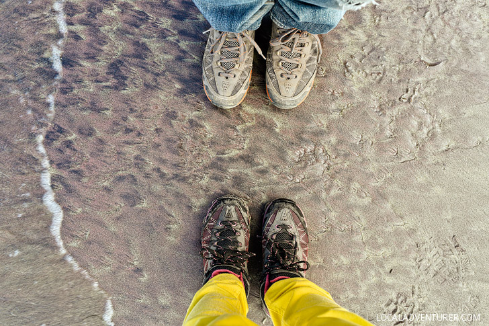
Q: Estimate the dark hiking shoe at (x=283, y=245)'s real width, not how big it looks in the image.
(A) 0.190 m
(B) 0.101 m
A: (B) 0.101 m
Q: Give me the width of the tan sneaker at (x=291, y=66), please.
(A) 0.056 m
(B) 0.029 m
(C) 0.015 m
(D) 0.106 m
A: (D) 0.106 m
Q: i need the depth for the black shoe lacing system at (x=226, y=247)
(A) 0.341 m
(B) 0.633 m
(C) 0.184 m
A: (B) 0.633 m
Q: Checking: how far is the dark hiking shoe at (x=283, y=245) from my camera right now?
(A) 0.632 m
(B) 0.998 m
(C) 0.254 m
(D) 0.401 m
A: (A) 0.632 m
Q: Tell me the distance between the camera and the tan sneaker at (x=291, y=66).
(A) 0.629 m
(B) 1.180 m
A: (A) 0.629 m
